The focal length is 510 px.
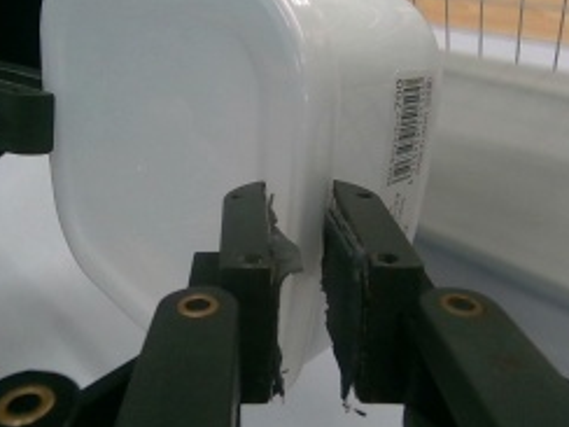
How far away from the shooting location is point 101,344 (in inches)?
12.50

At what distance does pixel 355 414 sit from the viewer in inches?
10.00

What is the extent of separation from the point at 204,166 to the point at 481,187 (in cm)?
21.0

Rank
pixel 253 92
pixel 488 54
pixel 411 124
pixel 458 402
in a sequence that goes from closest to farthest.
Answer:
pixel 458 402, pixel 253 92, pixel 411 124, pixel 488 54

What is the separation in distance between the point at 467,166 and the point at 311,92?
0.241 meters

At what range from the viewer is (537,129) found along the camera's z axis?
0.321m

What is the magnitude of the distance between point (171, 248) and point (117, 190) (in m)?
0.031

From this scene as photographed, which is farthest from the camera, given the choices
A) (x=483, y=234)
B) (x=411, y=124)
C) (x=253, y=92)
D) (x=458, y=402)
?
(x=483, y=234)

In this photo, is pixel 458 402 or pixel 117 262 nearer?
pixel 458 402

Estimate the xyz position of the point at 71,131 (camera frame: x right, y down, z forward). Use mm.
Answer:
(-80, -31, 184)

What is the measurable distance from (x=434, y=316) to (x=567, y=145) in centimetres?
28.5

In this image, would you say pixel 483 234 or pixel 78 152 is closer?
pixel 78 152

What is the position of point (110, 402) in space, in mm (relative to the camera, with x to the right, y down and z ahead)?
(-21, 23, 60)

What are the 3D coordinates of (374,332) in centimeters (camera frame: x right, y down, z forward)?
(1.4, 1.8, 7.9)

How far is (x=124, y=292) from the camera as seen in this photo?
0.195 m

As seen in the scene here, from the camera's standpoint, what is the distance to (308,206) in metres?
0.115

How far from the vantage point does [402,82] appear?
0.477 feet

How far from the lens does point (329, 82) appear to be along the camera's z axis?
0.105 meters

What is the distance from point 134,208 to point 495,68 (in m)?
0.292

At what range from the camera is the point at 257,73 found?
11.4 cm

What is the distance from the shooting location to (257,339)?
0.078m

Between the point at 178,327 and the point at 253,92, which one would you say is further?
the point at 253,92

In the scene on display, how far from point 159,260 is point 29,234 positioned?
0.276 meters
